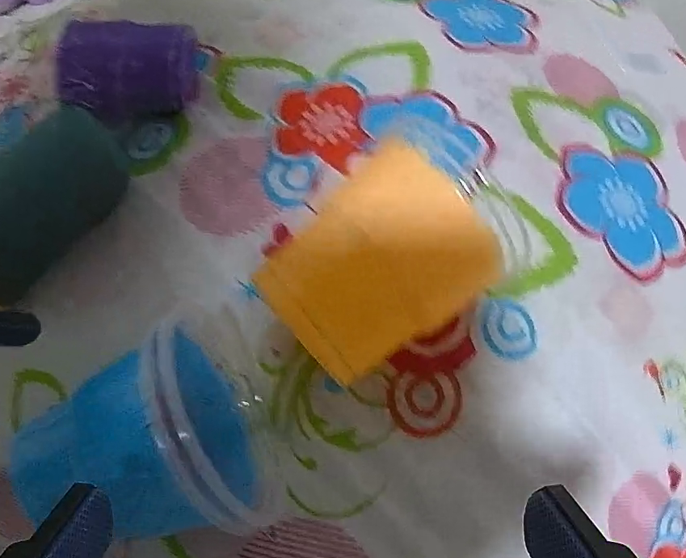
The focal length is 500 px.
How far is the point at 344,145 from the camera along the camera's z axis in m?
0.252

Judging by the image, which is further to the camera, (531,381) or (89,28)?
(89,28)

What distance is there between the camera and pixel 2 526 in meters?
0.166

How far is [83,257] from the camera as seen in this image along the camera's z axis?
0.753 feet

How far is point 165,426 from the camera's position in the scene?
0.131 m

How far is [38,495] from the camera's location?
0.132 m

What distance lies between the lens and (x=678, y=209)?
0.230 m

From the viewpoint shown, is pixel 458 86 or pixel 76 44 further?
pixel 458 86

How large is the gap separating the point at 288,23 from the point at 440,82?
0.117m

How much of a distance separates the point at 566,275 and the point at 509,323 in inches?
1.56

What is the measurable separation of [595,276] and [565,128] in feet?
0.315

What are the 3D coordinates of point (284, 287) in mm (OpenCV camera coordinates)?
(-19, 3, 161)

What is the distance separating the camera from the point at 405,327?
163 millimetres

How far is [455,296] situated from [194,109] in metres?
0.197

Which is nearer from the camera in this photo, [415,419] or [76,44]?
[415,419]

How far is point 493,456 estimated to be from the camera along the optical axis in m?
0.177

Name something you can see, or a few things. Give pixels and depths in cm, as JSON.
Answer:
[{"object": "dark green cup", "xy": [29, 202], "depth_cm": 19.5}, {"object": "orange cup", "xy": [377, 259], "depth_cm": 15.6}, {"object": "purple cup", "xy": [128, 61], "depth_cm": 22.9}]

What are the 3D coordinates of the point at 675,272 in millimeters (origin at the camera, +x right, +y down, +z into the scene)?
(168, -9, 212)
